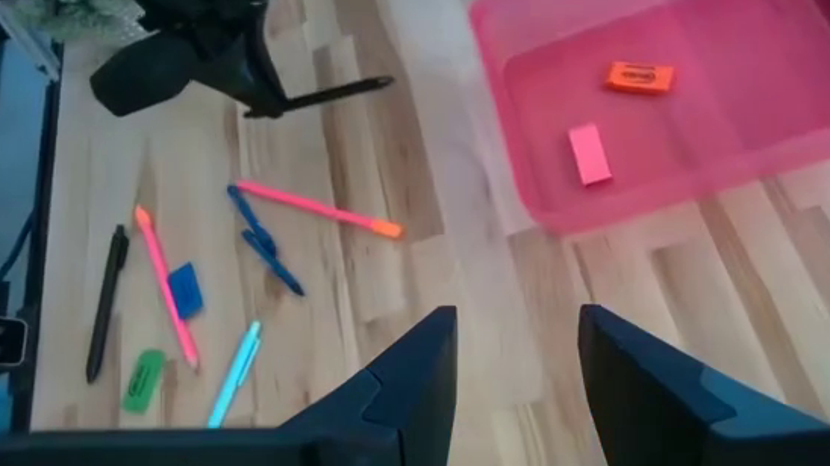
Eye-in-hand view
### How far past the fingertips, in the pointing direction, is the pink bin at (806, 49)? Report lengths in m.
Still 0.289 meters.

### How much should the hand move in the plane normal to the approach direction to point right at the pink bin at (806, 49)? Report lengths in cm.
Aligning the claw with the pink bin at (806, 49) in the gripper's own frame takes 23.0 centimeters to the right and 6.3 centimeters up.

